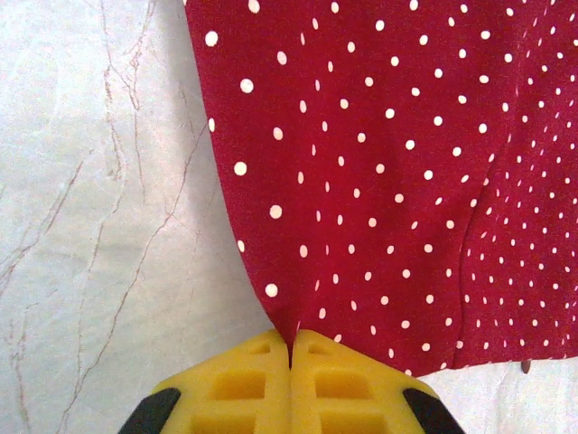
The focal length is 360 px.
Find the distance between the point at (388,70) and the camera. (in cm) 12.1
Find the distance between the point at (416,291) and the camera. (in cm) 13.6
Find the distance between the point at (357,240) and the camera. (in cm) 12.4
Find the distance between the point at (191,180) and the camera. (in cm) 9.6
